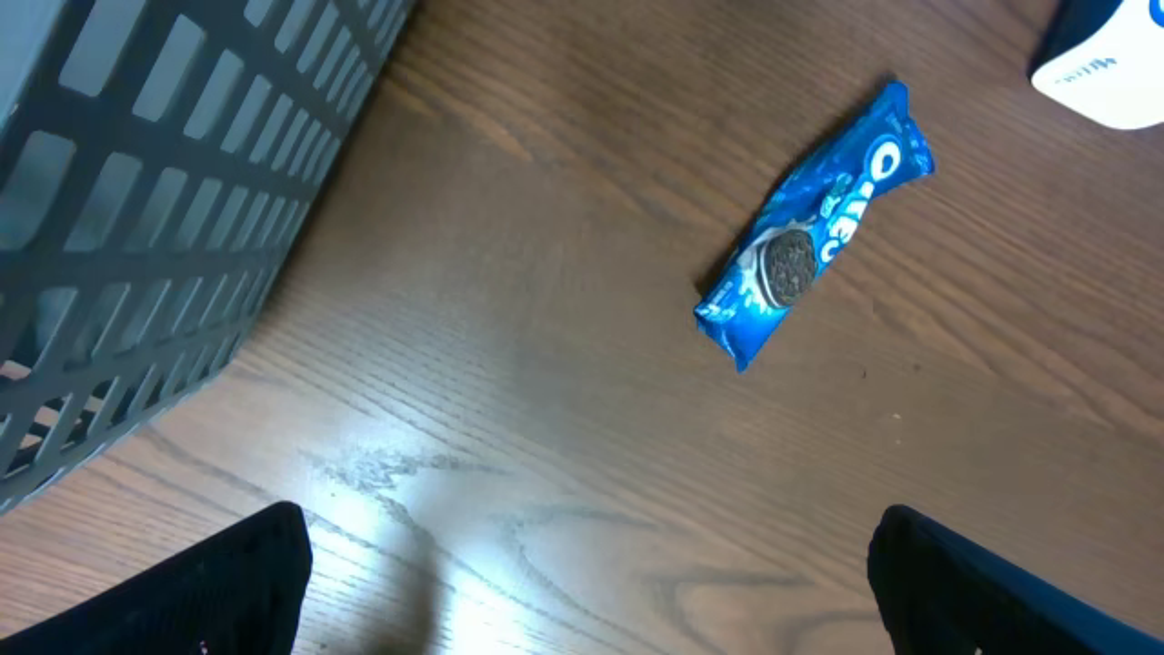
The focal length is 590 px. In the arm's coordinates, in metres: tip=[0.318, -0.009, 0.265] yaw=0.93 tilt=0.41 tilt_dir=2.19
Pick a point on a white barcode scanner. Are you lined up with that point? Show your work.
White barcode scanner: at (1101, 55)
Where the gripper would land: (524, 354)
Gap right in the picture ≈ 0.338 m
Gap up in the picture ≈ 0.184 m
Picture right, in the arm's axes = (cos(yaw), sin(yaw)) = (cos(0.93), sin(0.93)) = (0.598, 0.802)
Picture up, in the arm's axes = (-sin(yaw), cos(yaw)) = (-0.802, 0.598)
Move = gap right × picture right + gap up × picture up = 0.338 × (0.598, 0.802) + 0.184 × (-0.802, 0.598) = (0.055, 0.381) m
Goal = tip + move = (0.318, -0.009) + (0.055, 0.381) = (0.373, 0.372) m
Length of the move = √(0.055² + 0.381²) = 0.385 m
Lined up (within 0.02 m)? 0.385 ≥ 0.02, so no
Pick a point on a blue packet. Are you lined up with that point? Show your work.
Blue packet: at (875, 157)
Where the gripper would land: (524, 354)
Gap right in the picture ≈ 0.199 m
Gap up in the picture ≈ 0.120 m
Picture right, in the arm's axes = (cos(yaw), sin(yaw)) = (cos(0.93), sin(0.93)) = (0.598, 0.802)
Picture up, in the arm's axes = (-sin(yaw), cos(yaw)) = (-0.802, 0.598)
Move = gap right × picture right + gap up × picture up = 0.199 × (0.598, 0.802) + 0.120 × (-0.802, 0.598) = (0.023, 0.231) m
Goal = tip + move = (0.318, -0.009) + (0.023, 0.231) = (0.341, 0.222) m
Length of the move = √(0.023² + 0.231²) = 0.232 m
Lined up (within 0.02 m)? 0.232 ≥ 0.02, so no
